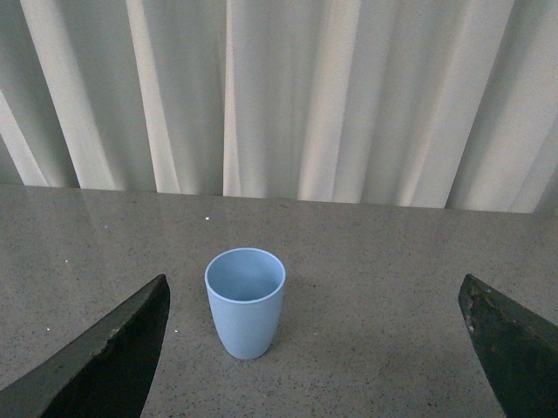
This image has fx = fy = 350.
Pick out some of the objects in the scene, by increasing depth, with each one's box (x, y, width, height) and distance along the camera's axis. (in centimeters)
- light blue cup: [205, 248, 81, 112]; 40.1 cm
- white curtain: [0, 0, 558, 213]; 55.9 cm

